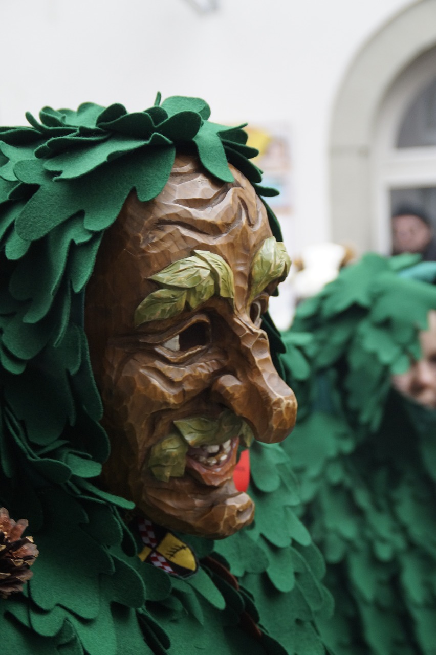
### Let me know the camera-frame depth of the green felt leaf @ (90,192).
It's 0.956 meters away.

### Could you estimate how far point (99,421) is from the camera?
The camera is 0.978 meters from point (99,421).

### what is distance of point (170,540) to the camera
It's 1.041 meters away.

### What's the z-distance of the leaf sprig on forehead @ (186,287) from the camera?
0.949 meters or so.

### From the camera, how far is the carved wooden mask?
0.984 meters.

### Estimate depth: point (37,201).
Depth: 0.950 meters.

